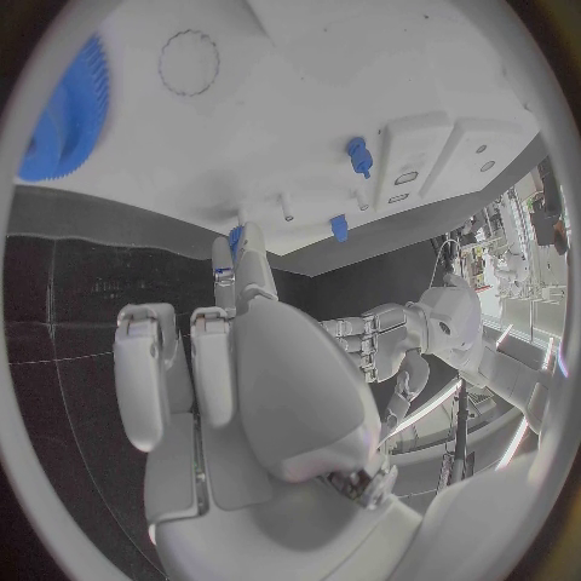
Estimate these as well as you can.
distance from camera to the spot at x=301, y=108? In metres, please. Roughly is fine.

It's 0.06 metres away.

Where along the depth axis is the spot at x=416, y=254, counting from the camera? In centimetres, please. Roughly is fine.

It's about 70 centimetres away.

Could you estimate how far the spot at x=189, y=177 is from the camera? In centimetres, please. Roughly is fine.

Maybe 9 centimetres.

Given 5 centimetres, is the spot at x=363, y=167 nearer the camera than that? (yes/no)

no

